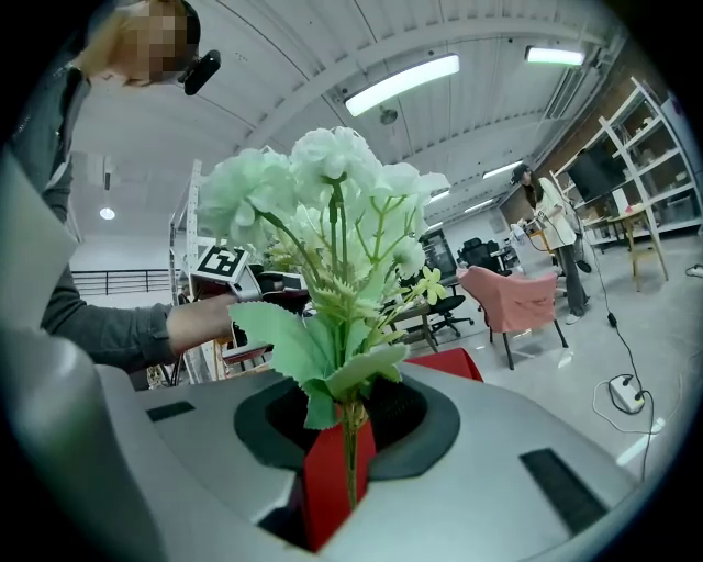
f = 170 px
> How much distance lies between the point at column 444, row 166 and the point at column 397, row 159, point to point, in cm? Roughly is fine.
About 132 centimetres.
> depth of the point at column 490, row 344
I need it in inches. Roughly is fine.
About 54 inches.
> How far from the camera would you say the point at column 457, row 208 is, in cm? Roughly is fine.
About 471 centimetres.
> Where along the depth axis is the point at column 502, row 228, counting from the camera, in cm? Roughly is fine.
About 441 centimetres.
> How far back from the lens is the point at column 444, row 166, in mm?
About 2904 millimetres.
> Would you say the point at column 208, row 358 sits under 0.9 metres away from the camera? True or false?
True.
